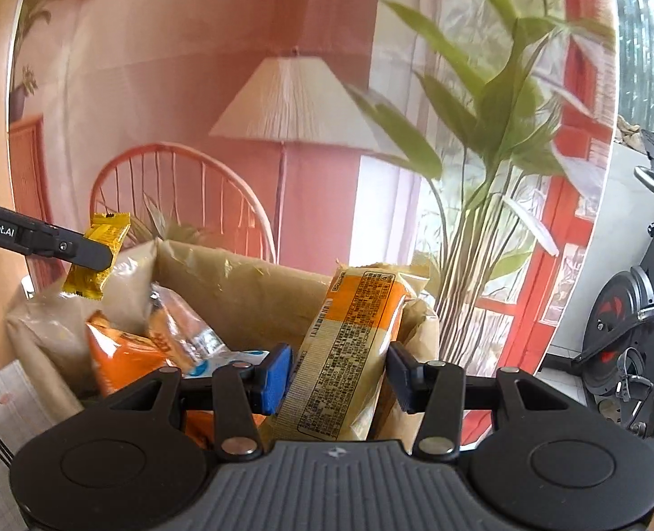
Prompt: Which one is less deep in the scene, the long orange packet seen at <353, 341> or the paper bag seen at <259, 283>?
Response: the long orange packet

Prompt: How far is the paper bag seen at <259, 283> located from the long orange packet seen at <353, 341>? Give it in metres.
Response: roughly 0.169 m

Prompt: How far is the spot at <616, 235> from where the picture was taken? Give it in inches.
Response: roughly 40.0 in

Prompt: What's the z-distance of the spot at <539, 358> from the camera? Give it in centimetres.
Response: roughly 50.9 cm

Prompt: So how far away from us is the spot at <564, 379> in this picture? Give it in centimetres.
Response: roughly 108.8 cm

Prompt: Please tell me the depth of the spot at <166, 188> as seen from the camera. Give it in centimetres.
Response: roughly 48.9 cm

